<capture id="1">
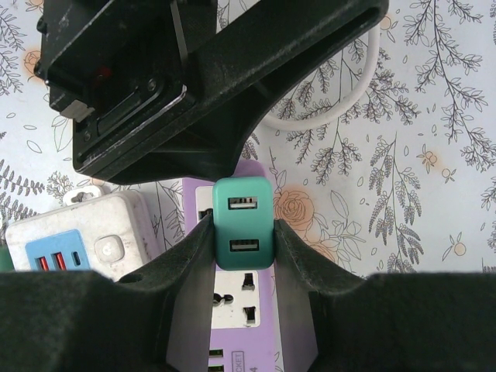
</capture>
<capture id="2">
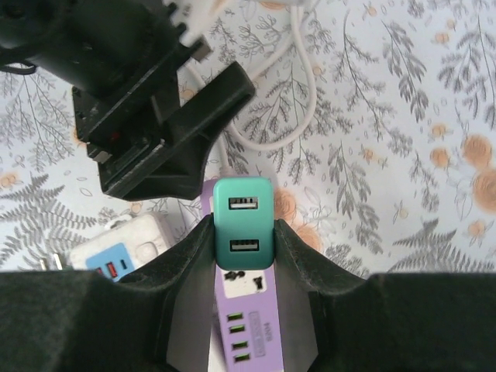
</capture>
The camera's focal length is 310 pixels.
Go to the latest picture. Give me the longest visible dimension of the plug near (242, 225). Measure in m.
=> 0.039 meters
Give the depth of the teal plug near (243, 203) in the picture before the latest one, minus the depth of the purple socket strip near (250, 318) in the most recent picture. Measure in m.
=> -0.111 meters
